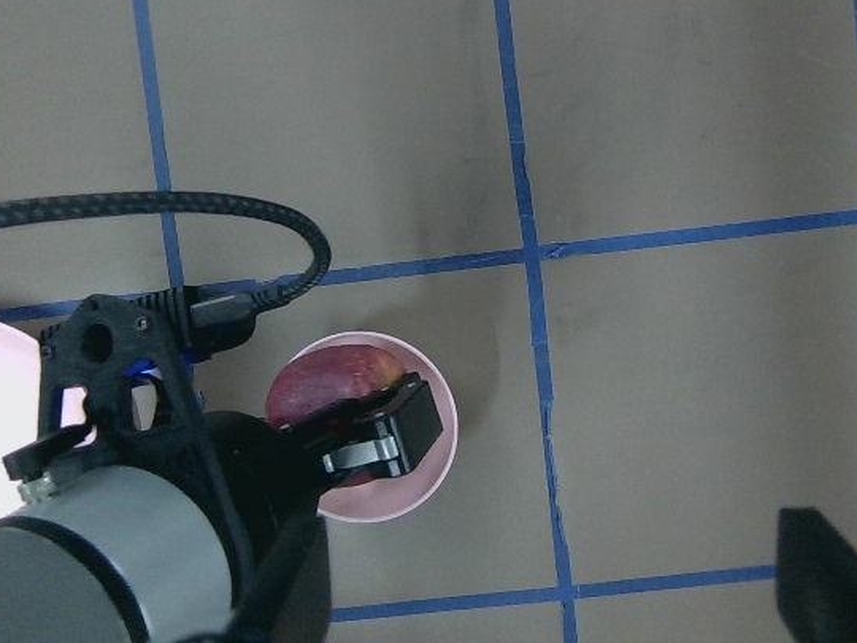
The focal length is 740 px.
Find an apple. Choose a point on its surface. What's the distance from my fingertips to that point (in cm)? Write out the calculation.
Where the fingertips would meet: pixel (548, 529), depth ~ 16.0 cm
Apple: pixel (326, 377), depth ~ 40.8 cm
Forward = object depth - fingertip depth = 40.8 - 16.0 = 24.8 cm
Right of the fingertips ~ -10.4 cm
Down from the fingertips ~ 0.5 cm
Total distance = sqrt(forward**2 + right**2 + down**2) = sqrt(24.8**2 + (-10.4)**2 + 0.5**2) = 26.9 cm
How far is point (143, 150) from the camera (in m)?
0.498
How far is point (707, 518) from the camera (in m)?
0.507
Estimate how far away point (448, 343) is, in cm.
50.3
